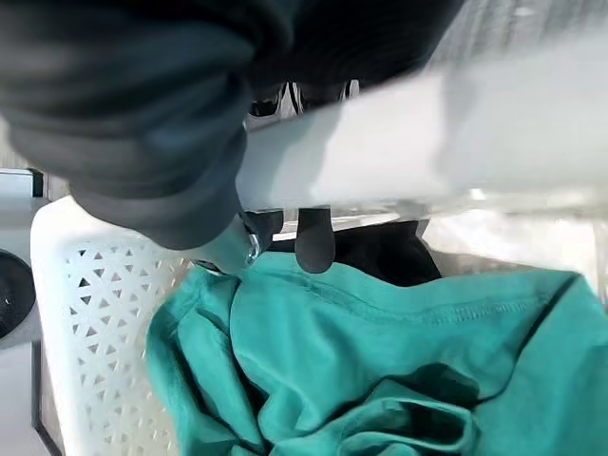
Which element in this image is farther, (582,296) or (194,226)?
(582,296)

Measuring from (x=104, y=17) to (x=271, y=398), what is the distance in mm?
175

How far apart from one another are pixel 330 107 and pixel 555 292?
0.151m

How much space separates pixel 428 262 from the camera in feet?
0.583

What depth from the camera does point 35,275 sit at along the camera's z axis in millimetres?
147

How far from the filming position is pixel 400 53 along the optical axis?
6.4 centimetres

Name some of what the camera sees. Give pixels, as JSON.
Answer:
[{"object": "perforated wall", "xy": [104, 313]}]

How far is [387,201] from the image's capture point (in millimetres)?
76

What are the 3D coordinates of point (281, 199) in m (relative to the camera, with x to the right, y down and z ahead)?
(-0.002, -0.012, 0.083)

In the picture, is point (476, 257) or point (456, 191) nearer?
point (456, 191)

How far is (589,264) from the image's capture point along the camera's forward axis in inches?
6.01

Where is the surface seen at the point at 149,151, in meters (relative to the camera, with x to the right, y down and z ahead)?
(-0.022, -0.014, 0.048)

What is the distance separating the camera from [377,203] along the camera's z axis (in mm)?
78

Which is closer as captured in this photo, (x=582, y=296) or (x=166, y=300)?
(x=582, y=296)

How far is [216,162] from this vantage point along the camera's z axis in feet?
0.200

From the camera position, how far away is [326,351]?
0.526 feet

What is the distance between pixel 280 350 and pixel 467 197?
12.6 centimetres

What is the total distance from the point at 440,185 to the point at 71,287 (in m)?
0.166
